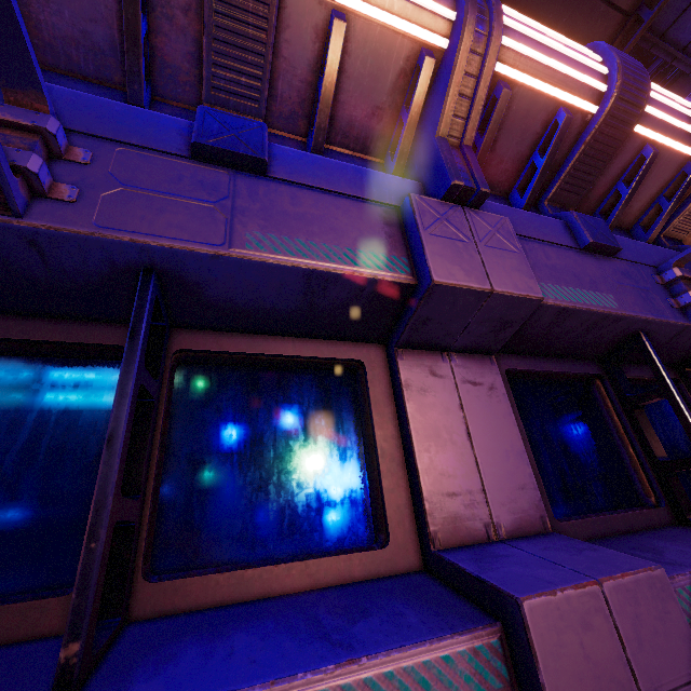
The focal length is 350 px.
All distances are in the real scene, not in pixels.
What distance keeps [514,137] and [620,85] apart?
34.8 inches

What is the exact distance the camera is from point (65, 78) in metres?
2.15

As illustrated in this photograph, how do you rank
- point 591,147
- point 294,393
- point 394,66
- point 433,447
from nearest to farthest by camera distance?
point 433,447
point 294,393
point 394,66
point 591,147

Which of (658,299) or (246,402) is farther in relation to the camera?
(658,299)

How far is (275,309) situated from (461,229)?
1.35m

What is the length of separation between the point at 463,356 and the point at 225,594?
6.62 feet

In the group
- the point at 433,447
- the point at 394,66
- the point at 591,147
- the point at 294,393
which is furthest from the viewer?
the point at 591,147

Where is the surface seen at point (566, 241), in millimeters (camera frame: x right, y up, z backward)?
(1928, 910, -3018)

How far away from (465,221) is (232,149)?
5.12 feet

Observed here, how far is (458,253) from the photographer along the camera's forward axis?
2.20 metres

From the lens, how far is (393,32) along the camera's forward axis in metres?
2.36

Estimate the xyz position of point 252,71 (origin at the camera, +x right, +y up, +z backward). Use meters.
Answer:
(-0.62, 1.81, -2.28)

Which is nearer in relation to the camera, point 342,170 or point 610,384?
point 342,170

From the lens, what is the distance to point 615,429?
3.08 metres

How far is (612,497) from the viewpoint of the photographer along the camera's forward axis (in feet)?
9.18

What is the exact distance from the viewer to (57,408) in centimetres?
181

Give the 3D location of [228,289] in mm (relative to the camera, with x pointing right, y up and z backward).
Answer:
(-648, 308, -1912)

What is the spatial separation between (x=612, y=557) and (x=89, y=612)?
222 centimetres

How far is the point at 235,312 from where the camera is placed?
2037 mm

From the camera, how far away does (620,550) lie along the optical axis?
213 cm

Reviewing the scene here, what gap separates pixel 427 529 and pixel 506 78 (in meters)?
3.29

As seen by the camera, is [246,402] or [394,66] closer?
[246,402]

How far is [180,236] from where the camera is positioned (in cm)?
171
